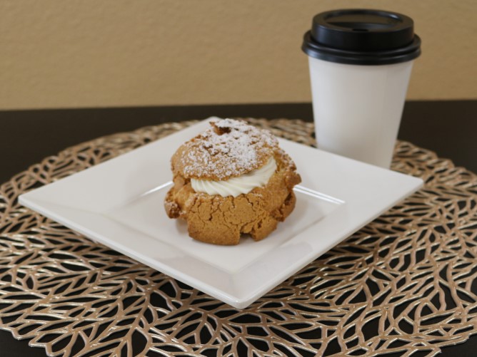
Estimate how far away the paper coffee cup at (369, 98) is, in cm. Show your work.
Endpoints: (361, 8), (362, 161)
True size ≈ 12.3 cm
Apparent size = √((362 − 361)² + (161 − 8)²) = 153 px
Focal length ≈ 560 px
Distance from the camera = focal length × true size ÷ apparent size = 560 × 12.3 ÷ 153 = 45.0 cm
